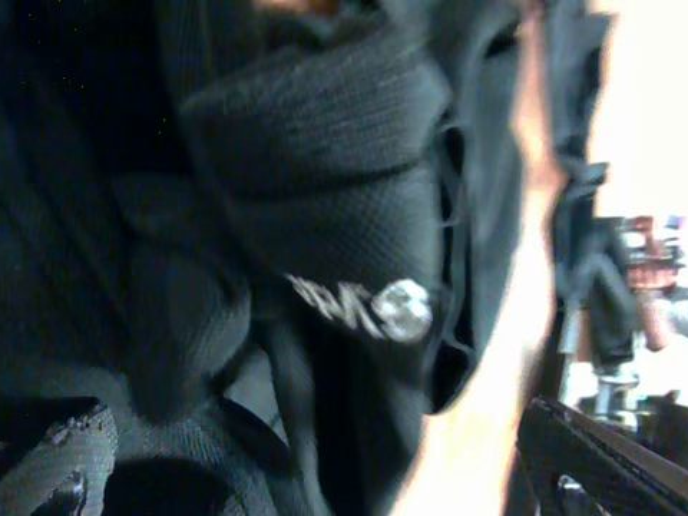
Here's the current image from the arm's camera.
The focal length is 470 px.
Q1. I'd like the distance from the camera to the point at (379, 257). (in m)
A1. 0.098 metres

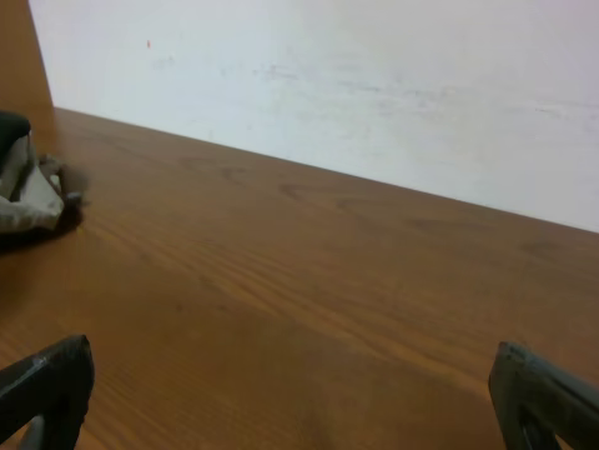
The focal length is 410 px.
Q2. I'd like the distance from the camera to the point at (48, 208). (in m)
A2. 0.445 metres

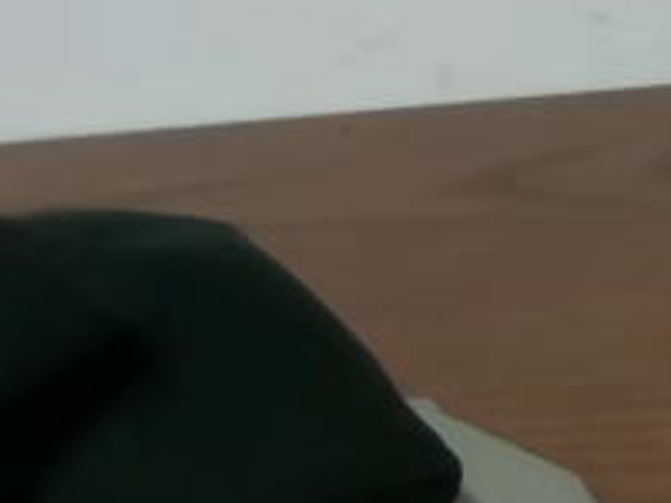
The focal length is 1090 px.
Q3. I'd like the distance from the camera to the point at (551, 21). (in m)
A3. 0.588 metres

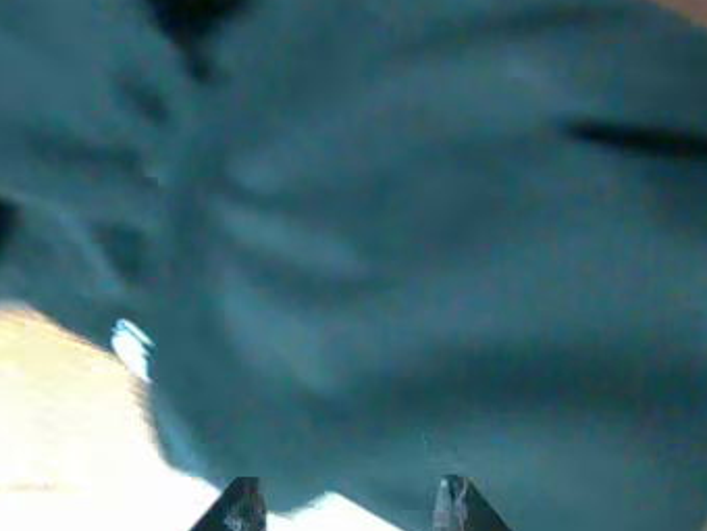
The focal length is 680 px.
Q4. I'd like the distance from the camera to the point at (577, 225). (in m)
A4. 0.213 metres

